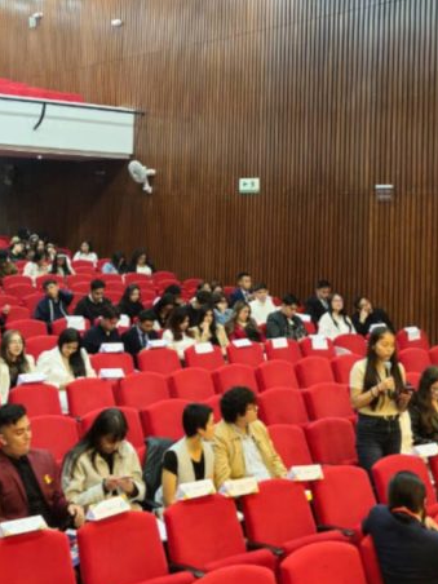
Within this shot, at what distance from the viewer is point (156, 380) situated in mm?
6314

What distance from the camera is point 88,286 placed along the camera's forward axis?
1145cm

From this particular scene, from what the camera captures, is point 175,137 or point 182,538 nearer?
point 182,538

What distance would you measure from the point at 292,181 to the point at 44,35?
25.5ft

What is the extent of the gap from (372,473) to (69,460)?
5.49ft

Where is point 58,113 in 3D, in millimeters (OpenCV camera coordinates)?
(-2622, -2925, 13995)

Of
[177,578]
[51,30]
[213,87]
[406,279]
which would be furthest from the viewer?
[51,30]

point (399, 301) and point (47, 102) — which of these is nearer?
point (399, 301)

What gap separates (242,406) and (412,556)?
1.26 meters

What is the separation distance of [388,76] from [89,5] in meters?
7.35

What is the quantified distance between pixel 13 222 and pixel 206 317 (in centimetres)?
1055

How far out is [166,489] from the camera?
4.19m

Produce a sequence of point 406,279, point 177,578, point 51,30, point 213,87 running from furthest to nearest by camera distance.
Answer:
point 51,30 → point 213,87 → point 406,279 → point 177,578

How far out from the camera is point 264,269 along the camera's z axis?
1238 centimetres

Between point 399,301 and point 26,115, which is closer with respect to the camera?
point 399,301

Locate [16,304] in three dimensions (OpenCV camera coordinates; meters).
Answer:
(-2.16, 0.12, 9.29)

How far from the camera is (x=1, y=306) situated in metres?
9.04

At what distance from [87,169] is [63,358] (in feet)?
32.2

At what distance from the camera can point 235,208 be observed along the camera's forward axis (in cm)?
1286

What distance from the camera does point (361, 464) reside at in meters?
5.38

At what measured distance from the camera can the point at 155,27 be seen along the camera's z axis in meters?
14.3

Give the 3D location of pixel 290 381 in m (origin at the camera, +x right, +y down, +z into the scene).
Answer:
(0.55, 0.69, 7.03)

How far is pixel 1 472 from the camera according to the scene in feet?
12.8
